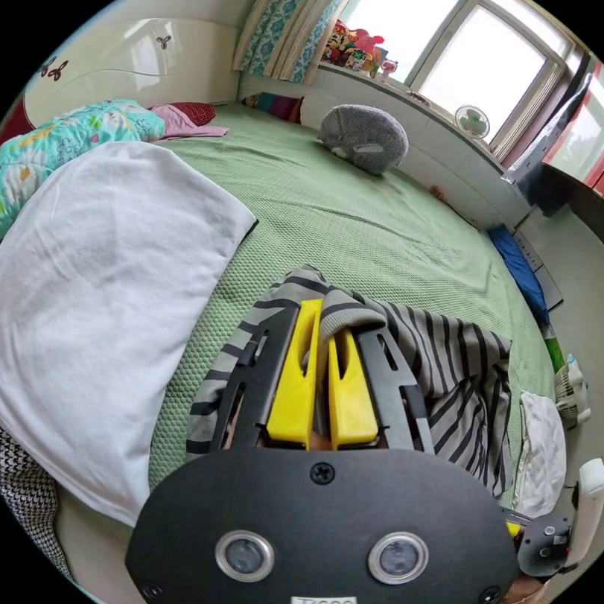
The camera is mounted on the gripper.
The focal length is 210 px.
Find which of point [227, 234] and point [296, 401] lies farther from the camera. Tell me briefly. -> Point [227, 234], I'd say.
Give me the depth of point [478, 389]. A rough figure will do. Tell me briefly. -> Its depth is about 28 cm.
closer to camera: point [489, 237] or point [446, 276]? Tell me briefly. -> Point [446, 276] is closest.
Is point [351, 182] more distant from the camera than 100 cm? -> No
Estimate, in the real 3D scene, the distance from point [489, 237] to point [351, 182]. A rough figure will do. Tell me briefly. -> Best guess: 118 cm.
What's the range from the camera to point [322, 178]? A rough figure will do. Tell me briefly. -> Maybe 63 cm.
